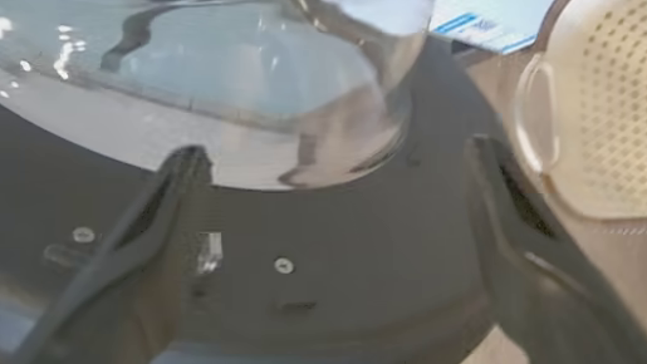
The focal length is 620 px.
- How far back from the lens is the spot at pixel <116, 323>? Say it as you would aloud.
- eight centimetres
- Please tell me the depth of the spot at pixel <305, 295> as seen from the camera. Say it as you would aloud.
- twenty-one centimetres
- Along the viewing direction, how far away is the spot at pixel <576, 40>? Say it as you would aloud.
- fifty-five centimetres
- Given the spot at pixel <103, 279> and the spot at pixel <342, 180>, return the one closer to the camera.
- the spot at pixel <103, 279>
- Estimate how far from the lens the spot at pixel <565, 187> is. Say it as you would aloud.
- fifty-one centimetres
- What's the depth of the spot at pixel <314, 285> in this frame? Say it as you would aloud.
- twenty-one centimetres
- distance from the spot at pixel <116, 323> to the spot at pixel <576, 40>? Say it as you would aloud.
- fifty-six centimetres
- Give me the direct distance from the spot at pixel <305, 295> to the spot at pixel <342, 180>. Say it as you would aloud.
- five centimetres
